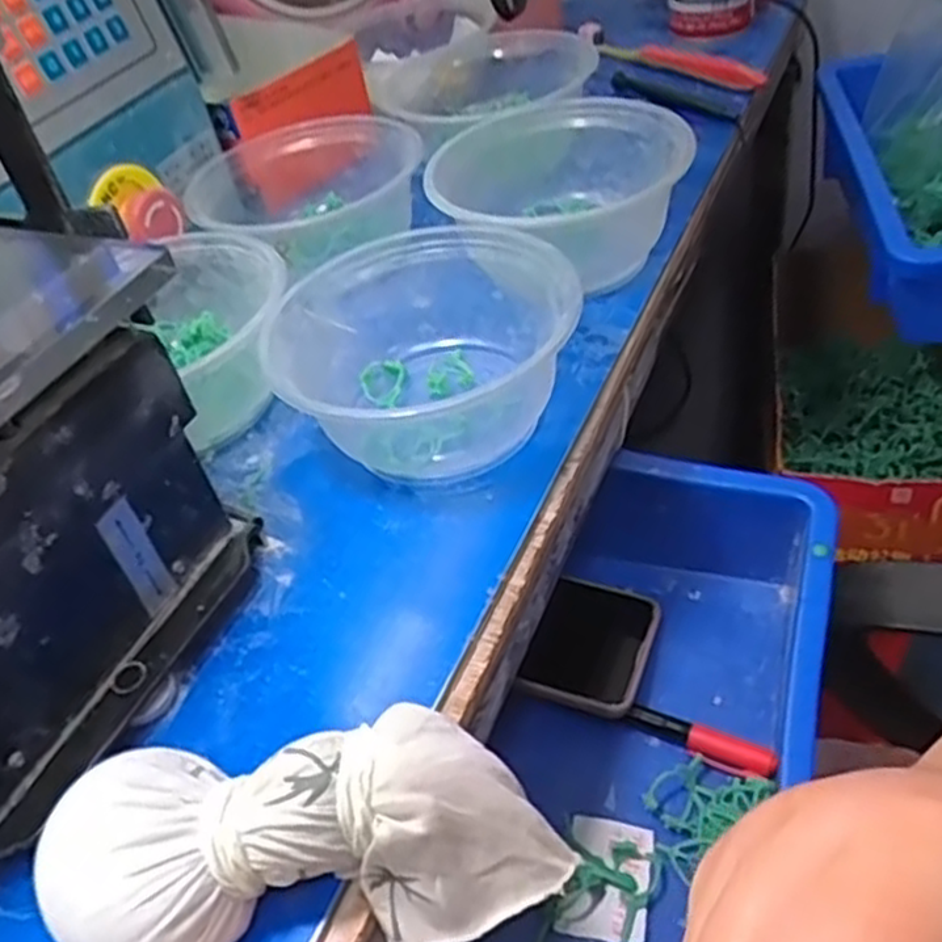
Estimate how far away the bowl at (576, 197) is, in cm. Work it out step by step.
Edge pixels: (437, 150), (643, 267)
Real span: about 12.7 cm
Span in pixels = sqrt((643 - 437)^2 + (267 - 150)^2) = 237 px
Focal length: about 890 px
Depth = focal length * real span / span in pixels = 890 * 12.7 / 237 = 47.7 cm
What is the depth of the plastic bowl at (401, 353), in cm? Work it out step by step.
Edge pixels: (262, 338), (569, 338)
Real span: about 13.8 cm
Span in pixels = 569 - 262 = 307 px
Depth = focal length * real span / span in pixels = 890 * 13.8 / 307 = 40.0 cm
